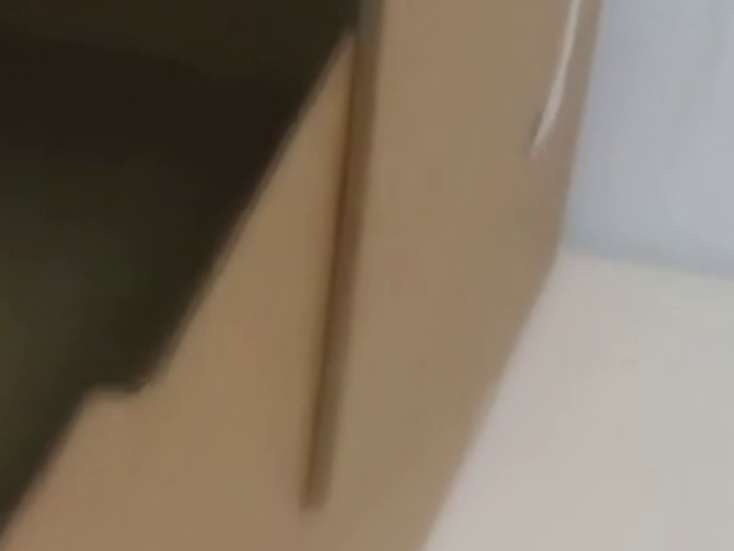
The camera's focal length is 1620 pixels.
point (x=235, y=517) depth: 12.6 inches
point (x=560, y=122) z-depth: 24.4 inches
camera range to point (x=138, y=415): 9.8 inches
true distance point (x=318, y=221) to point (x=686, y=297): 16.2 inches
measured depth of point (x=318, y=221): 12.7 inches
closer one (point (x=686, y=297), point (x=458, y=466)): Point (x=458, y=466)
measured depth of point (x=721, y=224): 28.4 inches
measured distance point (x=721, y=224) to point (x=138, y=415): 20.0 inches
